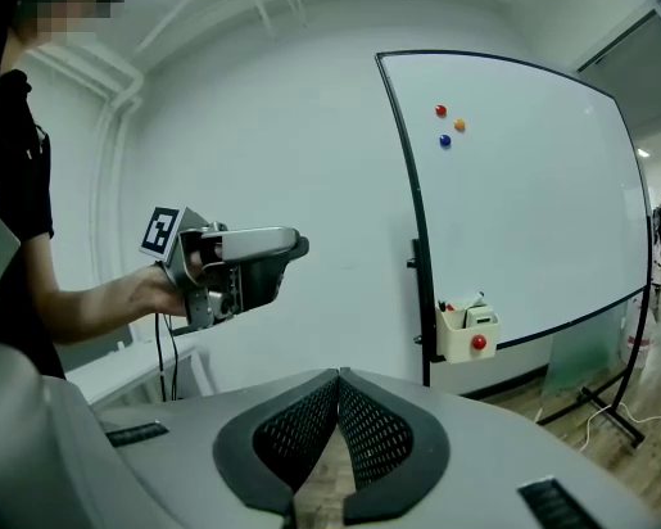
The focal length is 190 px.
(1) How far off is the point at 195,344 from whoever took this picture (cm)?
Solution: Approximately 108.4 cm
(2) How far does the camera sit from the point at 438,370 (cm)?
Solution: Approximately 92.2 cm
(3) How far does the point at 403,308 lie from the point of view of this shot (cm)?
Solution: Approximately 91.0 cm
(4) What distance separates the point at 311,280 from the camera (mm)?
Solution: Approximately 964 mm
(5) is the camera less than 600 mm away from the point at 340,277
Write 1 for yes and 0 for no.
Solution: 0
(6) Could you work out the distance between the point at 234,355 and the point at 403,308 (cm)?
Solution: Approximately 101.9 cm
